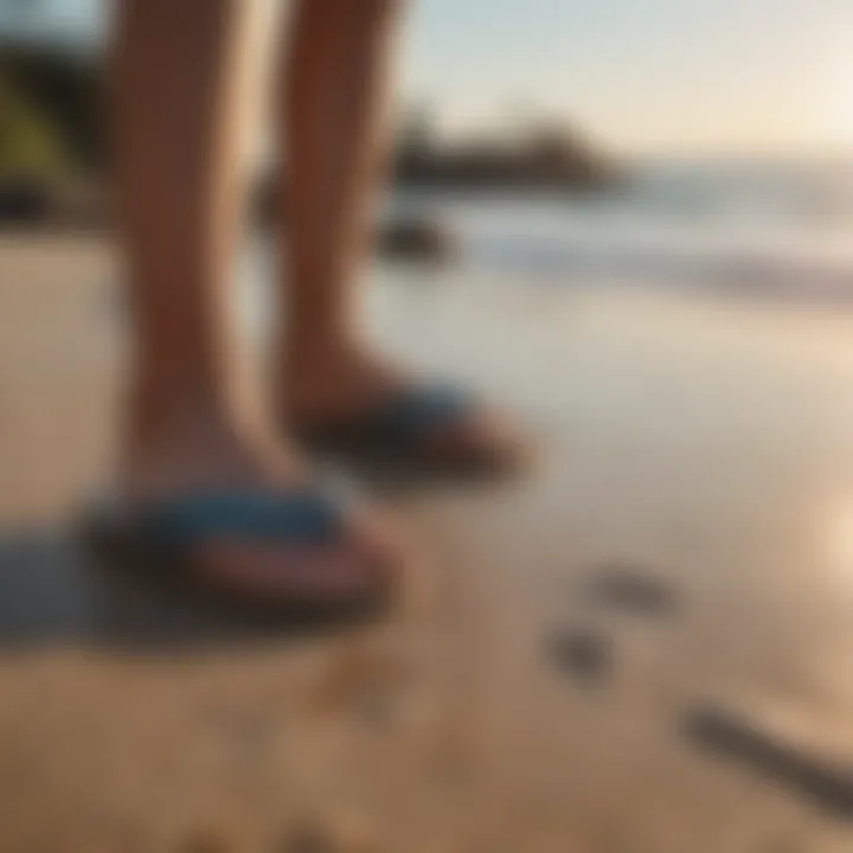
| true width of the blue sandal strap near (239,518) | 0.03 m. |
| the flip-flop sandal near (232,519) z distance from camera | 1.56 m. |
